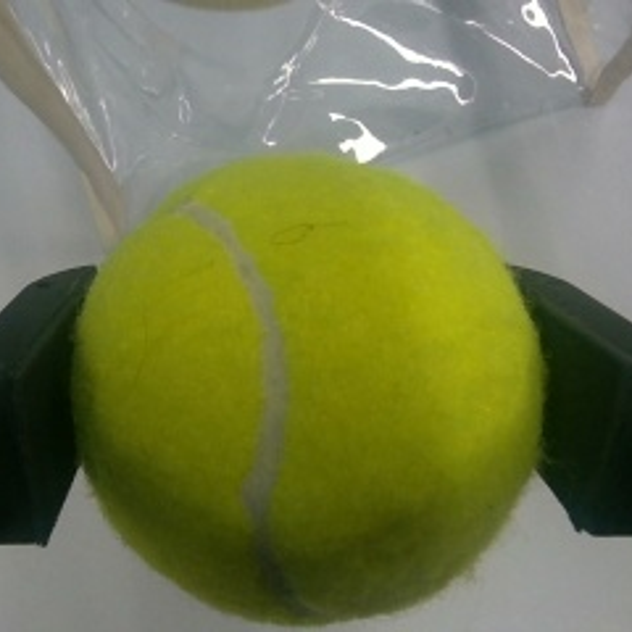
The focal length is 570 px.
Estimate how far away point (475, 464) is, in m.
0.07
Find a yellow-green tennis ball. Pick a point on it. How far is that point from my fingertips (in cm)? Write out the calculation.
Where the fingertips would meet: at (297, 349), depth ≈ 11.2 cm
Yellow-green tennis ball: at (309, 375), depth ≈ 6.7 cm
Forward = object depth - fingertip depth = 6.7 - 11.2 = -4.5 cm
Right of the fingertips ≈ -0.2 cm
Down from the fingertips ≈ 0.0 cm
Distance = sqrt(forward^2 + right^2 + down^2) = sqrt((-4.5)^2 + (-0.2)^2 + 0.0^2) = 4.5 cm
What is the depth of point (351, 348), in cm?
6.8
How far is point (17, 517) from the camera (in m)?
0.07
